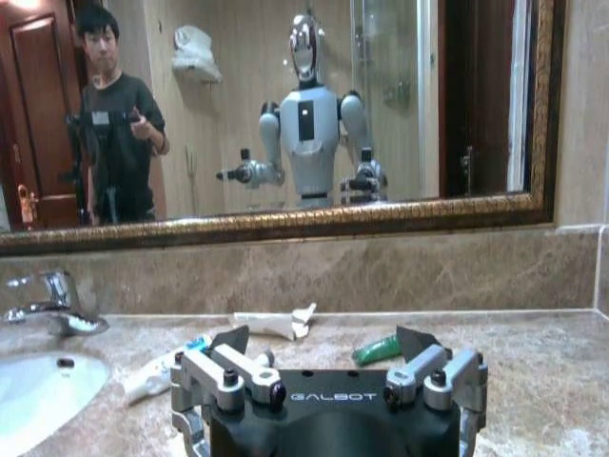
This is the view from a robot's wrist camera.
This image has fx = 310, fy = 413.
Measured from the camera, the spot at [157, 81] is 202.7 cm away.
Measured from the camera, the spot at [113, 99] is 148.5 cm away.
Measured from the camera, the spot at [144, 59] is 194.7 cm away.
Measured from the camera, the spot at [429, 209] is 60.6 cm away.
Measured from the camera, the spot at [88, 381] is 59.4 cm away.
Measured from the camera, the spot at [26, 327] is 77.2 cm away.
